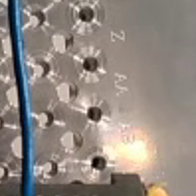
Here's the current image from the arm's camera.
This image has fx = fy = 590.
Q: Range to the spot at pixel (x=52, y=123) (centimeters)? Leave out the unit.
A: 23.6
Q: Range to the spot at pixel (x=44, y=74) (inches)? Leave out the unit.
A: 9.3
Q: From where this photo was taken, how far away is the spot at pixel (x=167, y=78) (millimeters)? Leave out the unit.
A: 249
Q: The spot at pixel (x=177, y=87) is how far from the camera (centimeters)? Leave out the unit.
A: 25.0
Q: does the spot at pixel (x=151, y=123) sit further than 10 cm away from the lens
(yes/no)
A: yes
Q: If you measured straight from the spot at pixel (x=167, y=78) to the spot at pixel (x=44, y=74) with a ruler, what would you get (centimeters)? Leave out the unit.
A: 5.1
